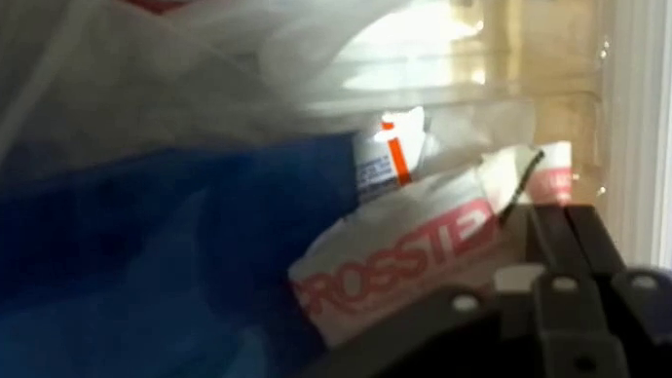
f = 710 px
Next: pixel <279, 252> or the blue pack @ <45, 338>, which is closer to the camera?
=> blue pack @ <45, 338>
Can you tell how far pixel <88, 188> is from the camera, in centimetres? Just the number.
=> 15.3
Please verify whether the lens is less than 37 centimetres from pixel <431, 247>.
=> Yep.
